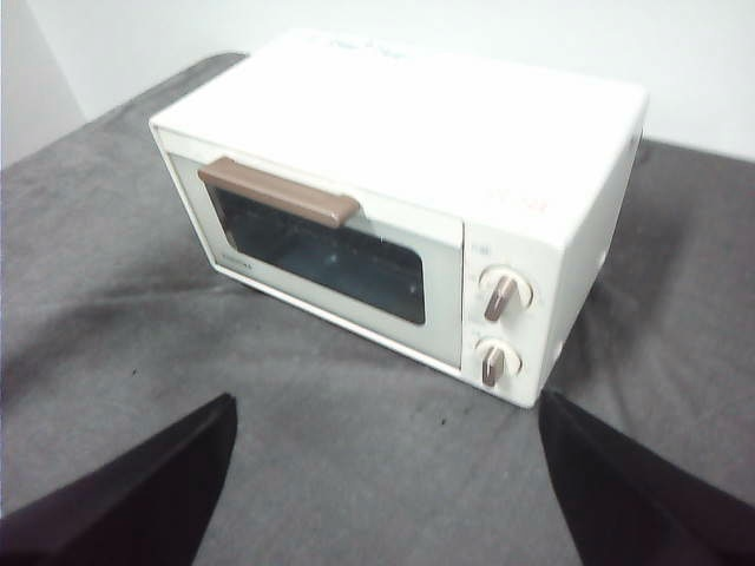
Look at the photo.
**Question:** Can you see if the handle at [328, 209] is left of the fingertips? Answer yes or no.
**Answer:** Yes.

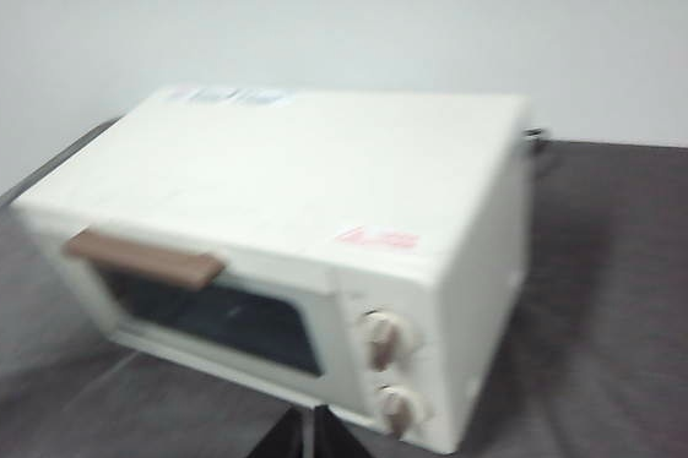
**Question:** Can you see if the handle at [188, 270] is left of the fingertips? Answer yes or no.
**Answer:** Yes.

